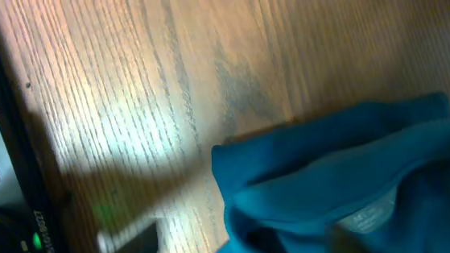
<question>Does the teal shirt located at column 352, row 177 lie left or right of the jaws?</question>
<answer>Right</answer>
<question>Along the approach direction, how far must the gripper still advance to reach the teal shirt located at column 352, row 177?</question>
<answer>Around 6.7 cm</answer>
